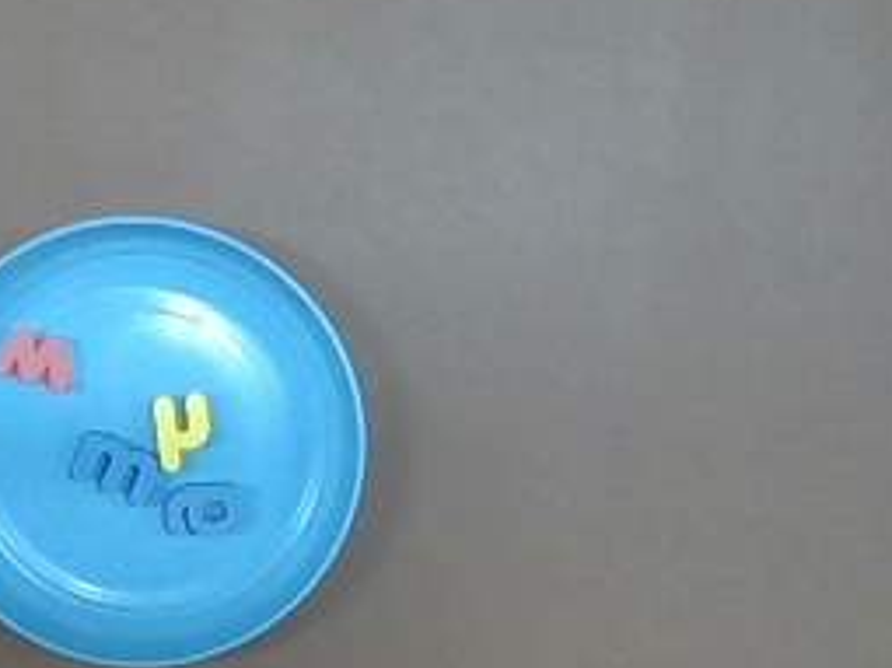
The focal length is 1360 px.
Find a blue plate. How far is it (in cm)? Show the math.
Pixel: (134, 438)
Edge pixels: (136, 218), (136, 666)
Size in pixels = 666 - 218 = 448 px
Physical size ≈ 19.6 cm
Depth = focal length · physical size / size in pixels = 1360 · 19.6 / 448 = 59.5 cm
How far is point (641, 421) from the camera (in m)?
0.617
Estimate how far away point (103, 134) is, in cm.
59.5
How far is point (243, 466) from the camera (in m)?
0.609
